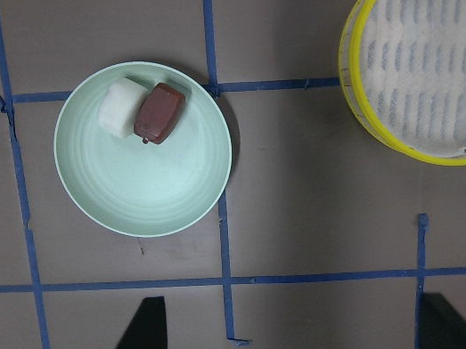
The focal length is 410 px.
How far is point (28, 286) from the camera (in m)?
0.520
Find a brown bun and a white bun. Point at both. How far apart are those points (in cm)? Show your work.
Brown bun: at (159, 112), depth ≈ 44.2 cm
White bun: at (118, 107), depth ≈ 44.5 cm
Difference in the image plane ≈ 4.6 cm
Depth difference = 44.5 − 44.2 = 0.3 cm
Total distance = √(difference in the image plane² + depth difference²) = √(4.6² + 0.3²) = 4.6 cm
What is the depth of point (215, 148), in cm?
47.6
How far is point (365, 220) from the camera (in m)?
0.505
